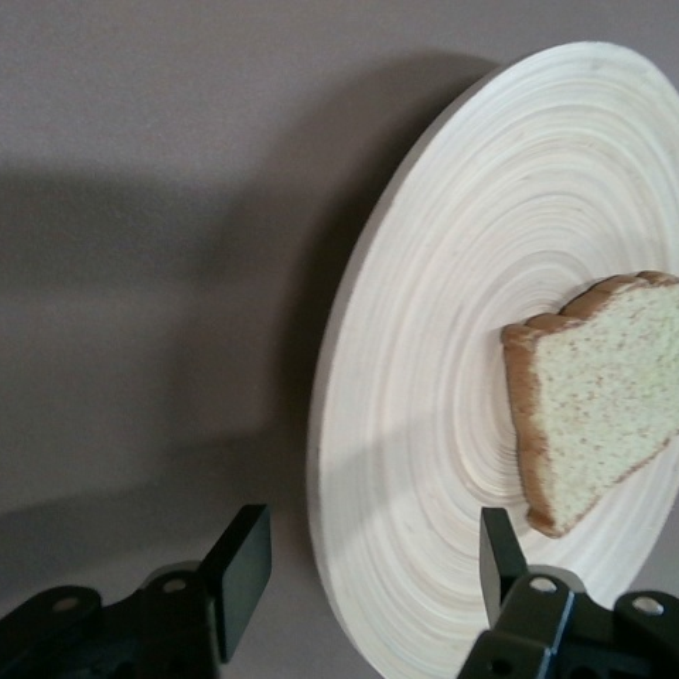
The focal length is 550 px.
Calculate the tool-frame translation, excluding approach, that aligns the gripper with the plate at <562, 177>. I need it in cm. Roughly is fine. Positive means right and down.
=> +8, -13
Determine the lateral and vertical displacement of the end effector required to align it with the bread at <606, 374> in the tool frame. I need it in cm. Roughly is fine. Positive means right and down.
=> +11, -4
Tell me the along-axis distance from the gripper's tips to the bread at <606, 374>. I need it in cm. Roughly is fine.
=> 13
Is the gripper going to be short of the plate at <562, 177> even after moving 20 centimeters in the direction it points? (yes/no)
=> No
